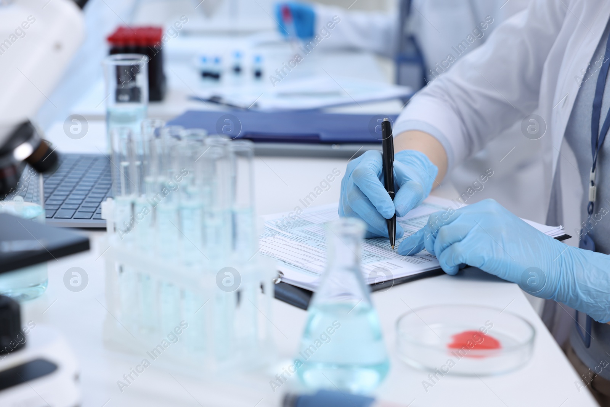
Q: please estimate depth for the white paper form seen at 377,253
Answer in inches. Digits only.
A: 32.1
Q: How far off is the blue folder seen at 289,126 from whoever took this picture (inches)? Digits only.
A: 49.4
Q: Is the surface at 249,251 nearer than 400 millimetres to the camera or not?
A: No
